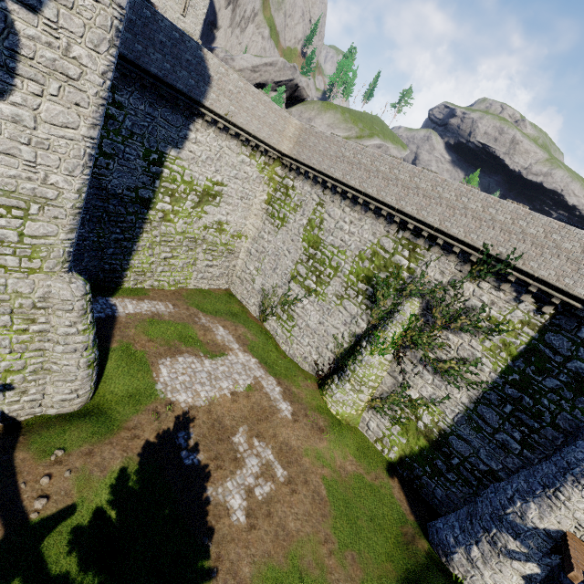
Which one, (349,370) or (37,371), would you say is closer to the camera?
(37,371)

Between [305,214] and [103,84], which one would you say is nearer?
[103,84]

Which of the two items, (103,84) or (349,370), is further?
(349,370)

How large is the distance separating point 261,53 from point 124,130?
228ft

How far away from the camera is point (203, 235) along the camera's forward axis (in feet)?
78.3

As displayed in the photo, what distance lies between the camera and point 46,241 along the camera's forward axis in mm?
9984

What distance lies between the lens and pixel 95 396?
13.6 meters

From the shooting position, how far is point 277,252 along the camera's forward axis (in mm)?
25000

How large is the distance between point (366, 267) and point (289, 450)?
483 inches

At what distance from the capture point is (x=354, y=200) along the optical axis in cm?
2066

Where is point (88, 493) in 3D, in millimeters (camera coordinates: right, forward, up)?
(-7252, 10383, -7154)

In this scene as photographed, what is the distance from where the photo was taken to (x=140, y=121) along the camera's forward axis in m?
16.9

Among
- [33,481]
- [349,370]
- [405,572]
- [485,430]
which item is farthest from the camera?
[349,370]

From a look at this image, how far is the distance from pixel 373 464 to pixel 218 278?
18.9m

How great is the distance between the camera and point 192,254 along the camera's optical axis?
23.8 metres

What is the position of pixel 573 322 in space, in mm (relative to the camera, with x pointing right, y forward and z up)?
(13068, 13555, -1419)

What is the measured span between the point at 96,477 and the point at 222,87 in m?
21.2

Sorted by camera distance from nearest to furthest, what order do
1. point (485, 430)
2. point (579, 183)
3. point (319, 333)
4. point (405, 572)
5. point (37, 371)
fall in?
point (37, 371) → point (405, 572) → point (485, 430) → point (319, 333) → point (579, 183)

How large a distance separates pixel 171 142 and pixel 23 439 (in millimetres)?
16959

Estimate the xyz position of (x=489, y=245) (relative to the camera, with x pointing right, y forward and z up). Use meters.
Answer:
(10.35, 15.30, 2.46)

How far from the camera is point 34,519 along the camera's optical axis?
29.8 feet

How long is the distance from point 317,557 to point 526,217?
60.4 ft

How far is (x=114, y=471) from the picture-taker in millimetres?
11289
